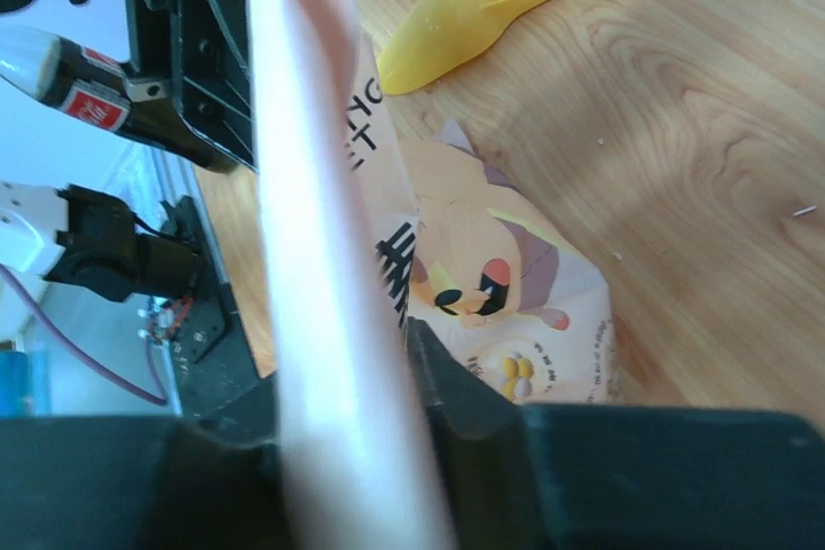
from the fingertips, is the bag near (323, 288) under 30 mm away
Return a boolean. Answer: false
